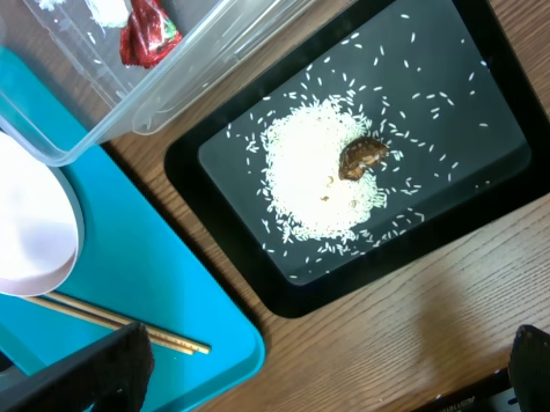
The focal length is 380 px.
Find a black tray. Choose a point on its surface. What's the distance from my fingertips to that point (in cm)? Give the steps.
Where the fingertips would meet: at (328, 345), depth ≈ 9.5 cm
Black tray: at (511, 160), depth ≈ 30.4 cm
Ahead = object depth − fingertip depth = 30.4 − 9.5 = 20.9 cm
Right of the fingertips ≈ 14.8 cm
Down from the fingertips ≈ -7.3 cm
Distance = √(ahead² + right² + down²) = √(20.9² + 14.8² + (-7.3)²) = 26.6 cm
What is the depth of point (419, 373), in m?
0.391
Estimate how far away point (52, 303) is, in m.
0.425
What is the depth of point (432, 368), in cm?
38.6
